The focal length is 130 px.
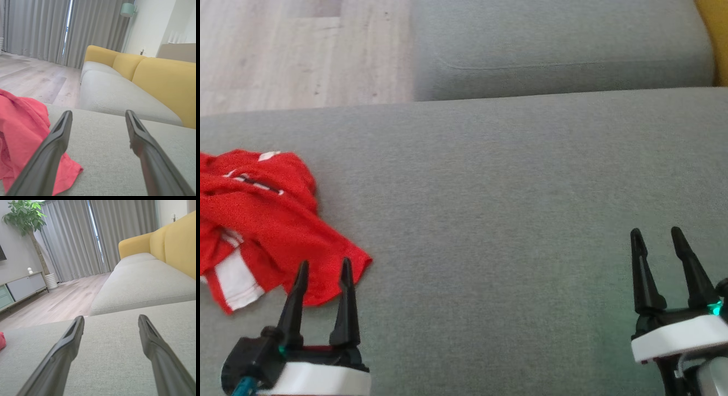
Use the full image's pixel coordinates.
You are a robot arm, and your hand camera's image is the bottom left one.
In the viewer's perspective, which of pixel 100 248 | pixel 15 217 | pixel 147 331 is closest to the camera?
pixel 147 331

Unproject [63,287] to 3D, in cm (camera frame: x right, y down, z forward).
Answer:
(-81.9, -24.5, 331.9)

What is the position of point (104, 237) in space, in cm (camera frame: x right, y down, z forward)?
(15.2, -151.6, 348.6)

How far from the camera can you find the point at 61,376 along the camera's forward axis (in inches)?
2.58

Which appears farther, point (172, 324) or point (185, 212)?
point (185, 212)

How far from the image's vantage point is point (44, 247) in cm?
387.0

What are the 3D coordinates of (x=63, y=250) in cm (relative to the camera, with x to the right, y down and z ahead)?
(-93.9, -129.7, 385.4)

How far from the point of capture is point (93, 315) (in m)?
0.641

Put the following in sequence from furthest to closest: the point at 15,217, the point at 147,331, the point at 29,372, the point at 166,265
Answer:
the point at 15,217 > the point at 166,265 > the point at 29,372 > the point at 147,331

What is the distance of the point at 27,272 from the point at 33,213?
1.213 metres

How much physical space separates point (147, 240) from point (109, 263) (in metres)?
1.357

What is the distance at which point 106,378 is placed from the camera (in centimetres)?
20.8

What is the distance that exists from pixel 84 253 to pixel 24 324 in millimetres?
2614

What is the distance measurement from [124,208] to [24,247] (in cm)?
242.5

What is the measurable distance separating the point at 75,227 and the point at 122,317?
12.224 ft

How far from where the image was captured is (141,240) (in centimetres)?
249.6

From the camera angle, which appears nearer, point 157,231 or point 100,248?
point 157,231

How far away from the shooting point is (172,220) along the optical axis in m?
1.958

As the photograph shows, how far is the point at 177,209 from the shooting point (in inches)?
66.33

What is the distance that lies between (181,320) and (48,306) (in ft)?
6.790

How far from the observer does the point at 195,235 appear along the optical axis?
25.55 inches

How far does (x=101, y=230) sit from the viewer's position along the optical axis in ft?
11.310

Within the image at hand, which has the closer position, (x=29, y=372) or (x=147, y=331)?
(x=147, y=331)
